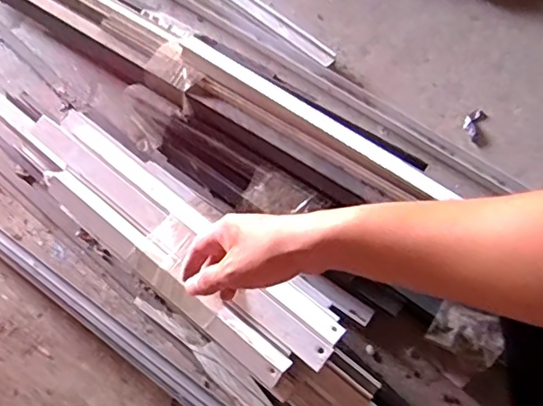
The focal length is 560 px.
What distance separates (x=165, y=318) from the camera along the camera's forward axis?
0.752m

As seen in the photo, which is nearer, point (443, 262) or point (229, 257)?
point (443, 262)

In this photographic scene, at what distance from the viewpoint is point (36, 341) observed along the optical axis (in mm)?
755

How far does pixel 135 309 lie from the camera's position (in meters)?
0.763

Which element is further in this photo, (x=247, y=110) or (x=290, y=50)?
(x=290, y=50)

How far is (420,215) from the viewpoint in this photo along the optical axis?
409mm

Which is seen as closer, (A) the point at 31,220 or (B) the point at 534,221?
(B) the point at 534,221

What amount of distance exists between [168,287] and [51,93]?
0.466 m

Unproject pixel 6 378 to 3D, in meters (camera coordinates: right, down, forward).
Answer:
(-0.345, 0.229, 0.734)

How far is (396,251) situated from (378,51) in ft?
2.050

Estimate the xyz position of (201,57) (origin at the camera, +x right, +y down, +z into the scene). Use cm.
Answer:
(-9.2, -19.1, 74.1)

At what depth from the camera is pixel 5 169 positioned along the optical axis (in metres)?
0.867

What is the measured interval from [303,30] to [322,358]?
0.566 meters

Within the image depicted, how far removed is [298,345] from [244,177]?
0.235m

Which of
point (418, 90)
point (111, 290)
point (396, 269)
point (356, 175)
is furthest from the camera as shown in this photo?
point (418, 90)

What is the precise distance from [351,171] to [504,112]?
349 mm

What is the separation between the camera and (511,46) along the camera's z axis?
3.102 ft

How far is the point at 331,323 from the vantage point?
62.3cm

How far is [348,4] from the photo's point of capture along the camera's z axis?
0.989m

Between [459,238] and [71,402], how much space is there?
56.0 cm

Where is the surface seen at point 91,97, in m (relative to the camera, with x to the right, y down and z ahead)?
(-0.294, -0.172, 0.918)

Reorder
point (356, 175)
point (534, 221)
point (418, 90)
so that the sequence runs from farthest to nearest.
point (418, 90)
point (356, 175)
point (534, 221)

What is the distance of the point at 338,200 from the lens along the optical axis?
2.314 ft
